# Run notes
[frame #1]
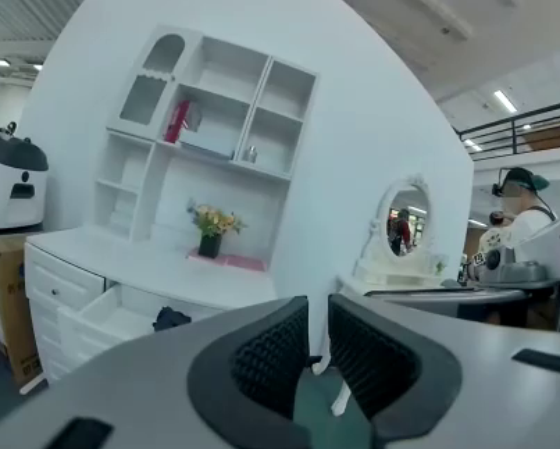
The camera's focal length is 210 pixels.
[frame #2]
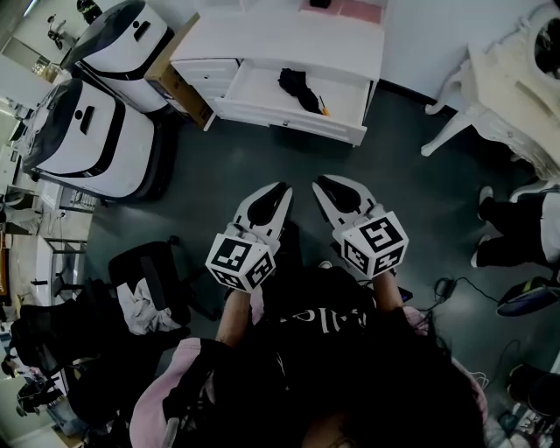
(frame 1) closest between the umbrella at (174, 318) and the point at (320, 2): The umbrella at (174, 318).
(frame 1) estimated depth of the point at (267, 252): 124 cm.
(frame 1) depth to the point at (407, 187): 141 cm.
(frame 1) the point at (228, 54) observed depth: 100 cm.
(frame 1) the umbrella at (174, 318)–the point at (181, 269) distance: 29 cm.
